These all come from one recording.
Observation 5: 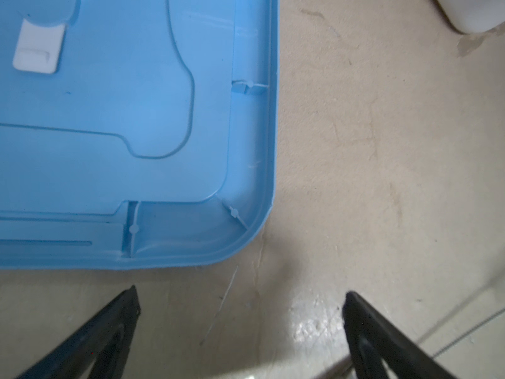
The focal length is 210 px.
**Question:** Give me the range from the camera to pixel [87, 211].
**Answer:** 9.7 centimeters

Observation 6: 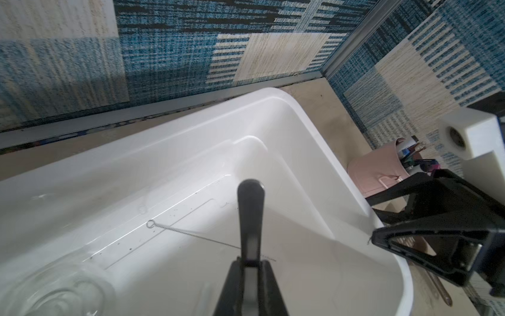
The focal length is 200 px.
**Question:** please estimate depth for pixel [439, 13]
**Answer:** 42.5 centimeters

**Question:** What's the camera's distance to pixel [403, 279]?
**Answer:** 18.8 centimeters

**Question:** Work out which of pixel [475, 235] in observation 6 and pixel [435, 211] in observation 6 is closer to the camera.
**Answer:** pixel [475, 235] in observation 6

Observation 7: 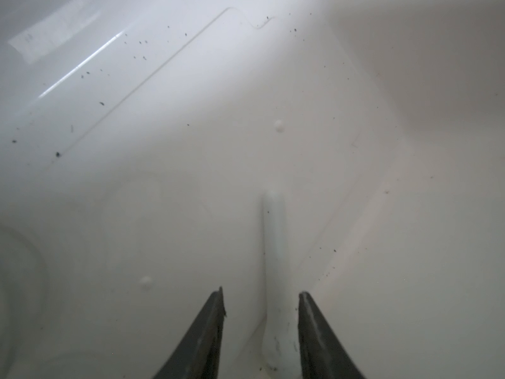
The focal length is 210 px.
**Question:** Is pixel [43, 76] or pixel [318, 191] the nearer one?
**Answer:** pixel [43, 76]

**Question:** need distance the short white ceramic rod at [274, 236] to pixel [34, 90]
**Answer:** 13.6 centimeters

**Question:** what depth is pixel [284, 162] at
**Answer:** 13.6 centimeters

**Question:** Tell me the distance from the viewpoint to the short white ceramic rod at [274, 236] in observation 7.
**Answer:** 13.4 centimeters

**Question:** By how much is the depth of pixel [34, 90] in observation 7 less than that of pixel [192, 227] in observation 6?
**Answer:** 18.9 centimeters

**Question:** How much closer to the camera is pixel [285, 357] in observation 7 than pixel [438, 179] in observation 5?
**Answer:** 2.9 centimeters

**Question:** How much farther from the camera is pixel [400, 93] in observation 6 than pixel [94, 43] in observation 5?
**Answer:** 41.5 centimeters

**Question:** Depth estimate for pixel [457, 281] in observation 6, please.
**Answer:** 17.5 centimeters

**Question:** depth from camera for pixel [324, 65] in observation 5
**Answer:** 14.4 centimeters

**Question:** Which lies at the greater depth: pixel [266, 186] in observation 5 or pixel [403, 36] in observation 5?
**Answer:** pixel [403, 36] in observation 5

